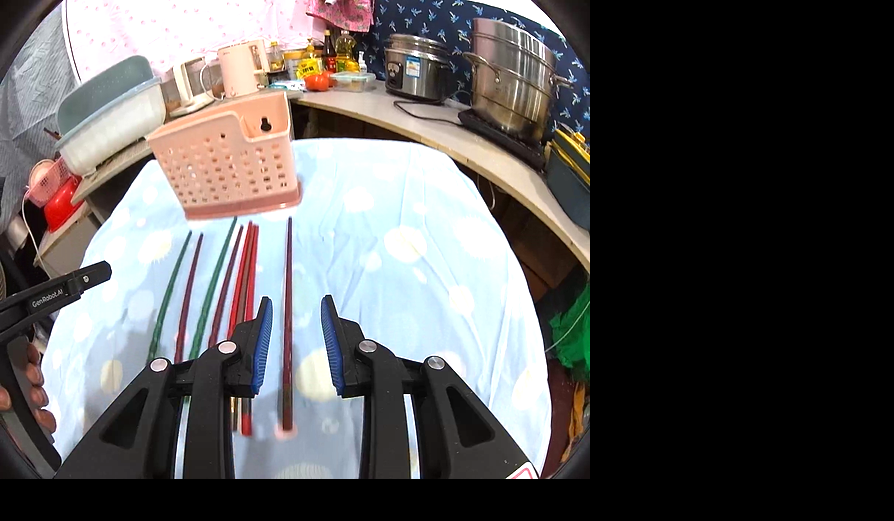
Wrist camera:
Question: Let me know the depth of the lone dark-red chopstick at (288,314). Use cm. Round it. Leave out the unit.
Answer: 21

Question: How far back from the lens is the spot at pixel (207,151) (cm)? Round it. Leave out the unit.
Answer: 24

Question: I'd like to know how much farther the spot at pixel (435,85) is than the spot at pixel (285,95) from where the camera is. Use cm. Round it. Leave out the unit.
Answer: 29

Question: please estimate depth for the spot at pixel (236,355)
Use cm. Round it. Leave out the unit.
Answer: 7

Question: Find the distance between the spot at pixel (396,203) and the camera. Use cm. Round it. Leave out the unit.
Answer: 28

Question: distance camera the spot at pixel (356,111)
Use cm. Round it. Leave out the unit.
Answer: 51

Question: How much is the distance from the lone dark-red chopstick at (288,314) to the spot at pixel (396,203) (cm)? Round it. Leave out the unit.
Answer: 20

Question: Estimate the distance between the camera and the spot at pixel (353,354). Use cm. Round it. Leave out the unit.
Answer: 8

